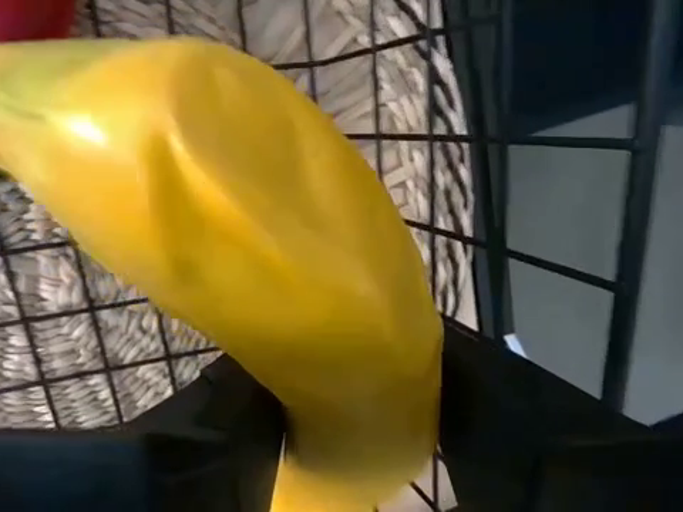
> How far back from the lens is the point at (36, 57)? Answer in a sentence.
Its depth is about 5.9 cm.
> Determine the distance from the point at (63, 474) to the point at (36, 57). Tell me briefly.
Roughly 5.4 cm.
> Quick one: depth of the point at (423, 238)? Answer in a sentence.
I'd estimate 22.4 cm.
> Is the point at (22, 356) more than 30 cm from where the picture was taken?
Nope.
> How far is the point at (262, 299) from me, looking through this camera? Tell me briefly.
Close to 6.4 cm.
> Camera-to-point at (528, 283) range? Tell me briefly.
Close to 26.1 cm.
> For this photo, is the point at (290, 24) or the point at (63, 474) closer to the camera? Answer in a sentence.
That would be the point at (63, 474).
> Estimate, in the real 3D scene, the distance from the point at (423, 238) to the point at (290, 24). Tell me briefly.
Roughly 11.1 cm.
